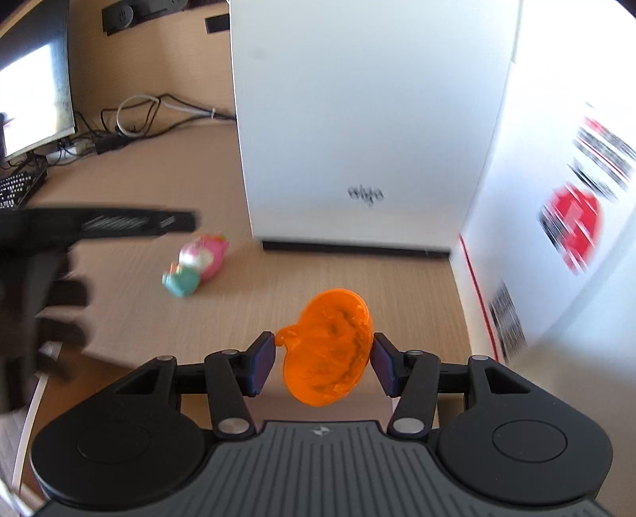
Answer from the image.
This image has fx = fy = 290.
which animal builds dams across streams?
a beaver
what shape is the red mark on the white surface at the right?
it's roughly round.
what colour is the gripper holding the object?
mostly black and dark grey
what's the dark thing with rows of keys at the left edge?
it's a computer keyboard.
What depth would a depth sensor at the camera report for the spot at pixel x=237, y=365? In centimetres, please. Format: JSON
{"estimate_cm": 9.0}
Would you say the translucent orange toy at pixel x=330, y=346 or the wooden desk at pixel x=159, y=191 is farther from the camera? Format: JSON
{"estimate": "wooden desk"}
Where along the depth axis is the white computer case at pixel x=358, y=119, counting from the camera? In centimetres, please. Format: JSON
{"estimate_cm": 19.2}
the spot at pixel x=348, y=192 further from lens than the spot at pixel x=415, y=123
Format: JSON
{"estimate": true}
